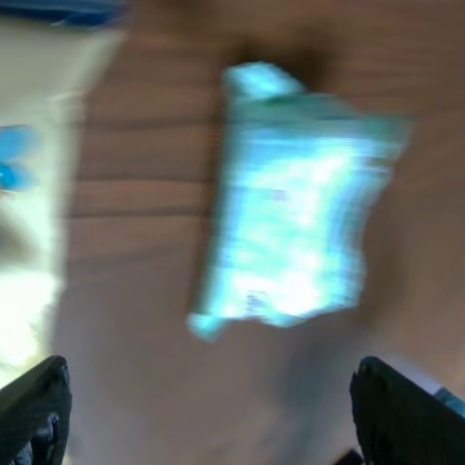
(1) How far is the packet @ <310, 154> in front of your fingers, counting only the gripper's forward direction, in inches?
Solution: 3.1 in.
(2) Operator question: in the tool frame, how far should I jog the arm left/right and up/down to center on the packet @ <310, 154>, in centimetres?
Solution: 3.7 cm right, 3.1 cm up.
